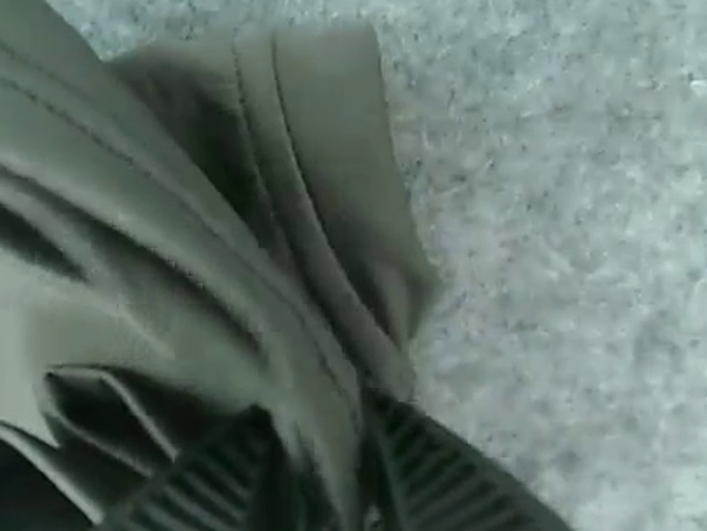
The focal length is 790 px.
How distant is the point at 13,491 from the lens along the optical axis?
5.85 inches

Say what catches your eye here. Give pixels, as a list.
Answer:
- shirt (74, 206)

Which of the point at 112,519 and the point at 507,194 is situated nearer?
the point at 112,519

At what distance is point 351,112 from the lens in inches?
5.18

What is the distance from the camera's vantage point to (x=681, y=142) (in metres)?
0.14

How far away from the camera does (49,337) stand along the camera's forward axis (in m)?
0.14

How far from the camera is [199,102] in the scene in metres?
0.13

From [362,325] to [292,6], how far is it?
0.179 ft

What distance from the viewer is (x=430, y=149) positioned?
14.1 centimetres

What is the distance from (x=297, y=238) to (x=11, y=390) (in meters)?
0.06

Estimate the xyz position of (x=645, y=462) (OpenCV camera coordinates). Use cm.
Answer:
(6.3, 4.3, 17.3)

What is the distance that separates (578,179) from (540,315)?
2.9 cm

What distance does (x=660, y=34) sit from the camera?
131 mm

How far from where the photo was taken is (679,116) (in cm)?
13.7

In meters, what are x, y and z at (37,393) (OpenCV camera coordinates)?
(-0.056, 0.023, 0.141)

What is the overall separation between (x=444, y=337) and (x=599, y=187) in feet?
0.14

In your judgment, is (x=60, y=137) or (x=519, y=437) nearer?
(x=60, y=137)
